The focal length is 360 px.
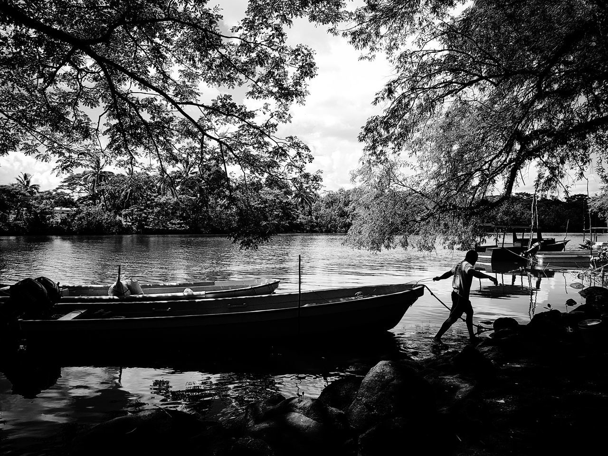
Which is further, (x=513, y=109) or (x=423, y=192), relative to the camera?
(x=423, y=192)

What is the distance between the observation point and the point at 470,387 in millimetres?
4965

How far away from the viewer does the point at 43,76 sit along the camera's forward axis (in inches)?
317

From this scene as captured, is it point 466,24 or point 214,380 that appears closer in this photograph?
point 214,380

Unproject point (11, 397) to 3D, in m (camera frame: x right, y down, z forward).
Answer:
(-5.16, 2.99, 6.41)

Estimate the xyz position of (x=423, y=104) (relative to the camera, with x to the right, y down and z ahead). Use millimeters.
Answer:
(3455, -3565, 10500)

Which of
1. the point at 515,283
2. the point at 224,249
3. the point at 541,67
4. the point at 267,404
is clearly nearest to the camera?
the point at 267,404

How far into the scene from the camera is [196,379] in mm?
7320

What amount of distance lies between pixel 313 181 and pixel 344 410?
19.0 ft

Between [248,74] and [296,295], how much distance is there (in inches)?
254

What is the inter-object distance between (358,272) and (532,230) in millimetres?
10661

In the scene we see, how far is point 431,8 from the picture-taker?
9094 mm

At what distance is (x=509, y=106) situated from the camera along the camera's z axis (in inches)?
388

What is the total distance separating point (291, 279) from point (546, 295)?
12.6 metres

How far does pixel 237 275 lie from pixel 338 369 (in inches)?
673

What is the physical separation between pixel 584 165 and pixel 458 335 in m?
5.90

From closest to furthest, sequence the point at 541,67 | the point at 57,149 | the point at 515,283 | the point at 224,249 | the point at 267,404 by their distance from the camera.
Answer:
the point at 267,404 → the point at 541,67 → the point at 57,149 → the point at 515,283 → the point at 224,249

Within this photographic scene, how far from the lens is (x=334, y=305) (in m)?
9.30

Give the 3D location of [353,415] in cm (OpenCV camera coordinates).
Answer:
(59, 227, 438)

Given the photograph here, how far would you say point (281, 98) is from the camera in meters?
9.27

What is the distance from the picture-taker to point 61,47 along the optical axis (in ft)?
26.0

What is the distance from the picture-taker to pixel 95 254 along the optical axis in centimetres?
3466
